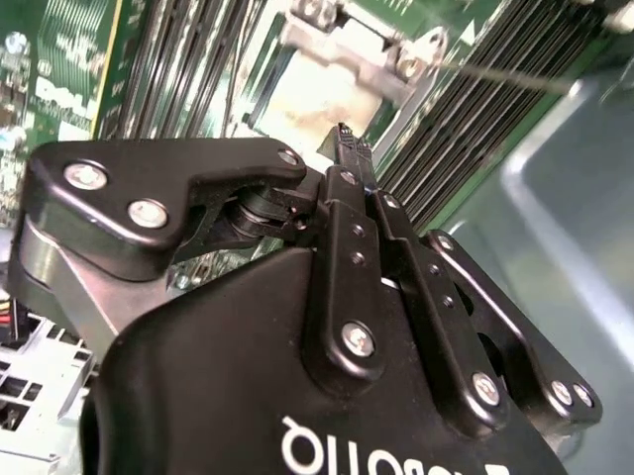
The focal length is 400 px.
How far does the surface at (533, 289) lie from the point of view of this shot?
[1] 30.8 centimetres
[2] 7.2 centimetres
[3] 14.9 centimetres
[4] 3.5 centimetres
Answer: [3] 14.9 centimetres
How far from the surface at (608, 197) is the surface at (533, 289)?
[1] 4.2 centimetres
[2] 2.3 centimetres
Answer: [1] 4.2 centimetres
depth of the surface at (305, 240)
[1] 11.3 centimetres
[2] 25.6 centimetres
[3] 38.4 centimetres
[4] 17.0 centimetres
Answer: [1] 11.3 centimetres
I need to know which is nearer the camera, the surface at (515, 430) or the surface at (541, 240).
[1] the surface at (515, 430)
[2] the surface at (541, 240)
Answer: [1] the surface at (515, 430)
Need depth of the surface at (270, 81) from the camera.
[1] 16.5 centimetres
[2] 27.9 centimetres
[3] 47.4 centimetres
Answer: [1] 16.5 centimetres
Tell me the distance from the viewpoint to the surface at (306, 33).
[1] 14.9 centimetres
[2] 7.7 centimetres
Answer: [1] 14.9 centimetres
